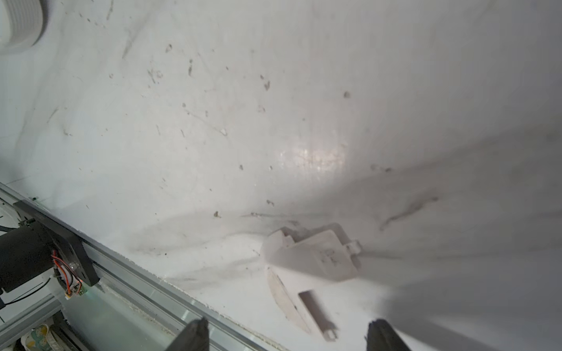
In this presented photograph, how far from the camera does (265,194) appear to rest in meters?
0.11

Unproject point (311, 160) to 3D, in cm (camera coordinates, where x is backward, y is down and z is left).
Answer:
(-9.1, -0.5, -1.1)

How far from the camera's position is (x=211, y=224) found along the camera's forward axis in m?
0.14

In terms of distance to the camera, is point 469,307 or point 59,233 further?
point 59,233

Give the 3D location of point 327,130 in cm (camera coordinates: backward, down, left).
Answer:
(-8.4, -1.3, -1.5)

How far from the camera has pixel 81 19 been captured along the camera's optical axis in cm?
13.5

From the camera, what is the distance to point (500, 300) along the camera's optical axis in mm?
73

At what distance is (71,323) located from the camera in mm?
645

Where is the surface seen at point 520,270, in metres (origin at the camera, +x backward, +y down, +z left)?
(-0.067, 0.024, -0.064)

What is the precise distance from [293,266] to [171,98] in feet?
0.29

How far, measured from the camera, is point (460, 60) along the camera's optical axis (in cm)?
5.9

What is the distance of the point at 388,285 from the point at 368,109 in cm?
5.9

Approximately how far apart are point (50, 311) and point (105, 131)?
0.73m

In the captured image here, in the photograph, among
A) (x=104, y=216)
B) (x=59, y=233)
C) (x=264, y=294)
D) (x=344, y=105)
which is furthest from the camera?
(x=59, y=233)

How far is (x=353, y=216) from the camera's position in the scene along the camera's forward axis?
3.55 inches

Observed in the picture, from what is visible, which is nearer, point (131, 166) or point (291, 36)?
point (291, 36)

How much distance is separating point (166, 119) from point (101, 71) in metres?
0.05

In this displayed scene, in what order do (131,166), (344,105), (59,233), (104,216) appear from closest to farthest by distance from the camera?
1. (344,105)
2. (131,166)
3. (104,216)
4. (59,233)

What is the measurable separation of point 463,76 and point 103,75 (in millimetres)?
161

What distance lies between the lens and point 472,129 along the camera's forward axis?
6.2cm

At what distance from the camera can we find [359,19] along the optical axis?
0.221ft

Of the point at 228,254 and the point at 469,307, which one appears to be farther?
the point at 228,254

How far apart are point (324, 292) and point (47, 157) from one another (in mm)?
274
